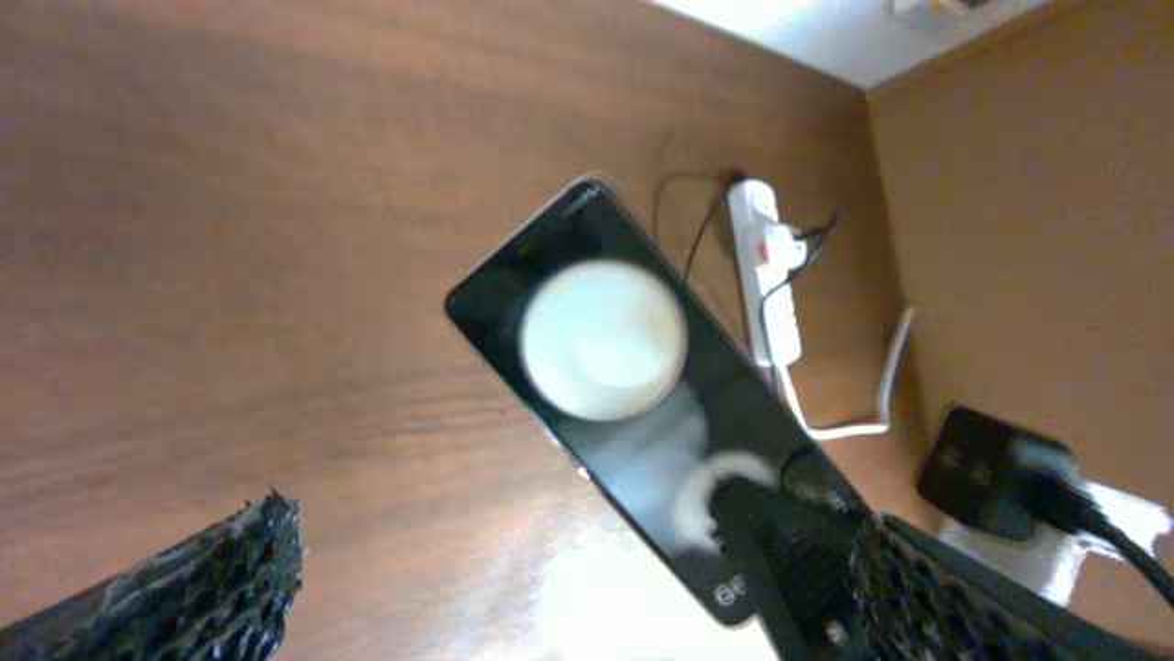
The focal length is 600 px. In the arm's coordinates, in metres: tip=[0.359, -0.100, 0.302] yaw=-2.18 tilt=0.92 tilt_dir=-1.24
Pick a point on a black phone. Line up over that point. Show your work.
Black phone: pixel (719, 421)
Where the gripper would land: (244, 492)
Error right in the image ≈ 0.102 m
Error up in the image ≈ 0.030 m
Image right, in the arm's axes = (cos(yaw), sin(yaw)) = (cos(-2.18), sin(-2.18)) = (-0.572, -0.820)
Image up, in the arm's axes = (-sin(yaw), cos(yaw)) = (0.820, -0.572)
Move = error right * image right + error up * image up = 0.102 * (-0.572, -0.820) + 0.030 * (0.820, -0.572) = (-0.034, -0.101) m
Target = tip + move = (0.359, -0.100) + (-0.034, -0.101) = (0.325, -0.201) m
Distance to move = sqrt((-0.034)^2 + (-0.101)^2) = 0.107 m
Lined up already (within 0.02 m)? 0.107 >= 0.02, so no
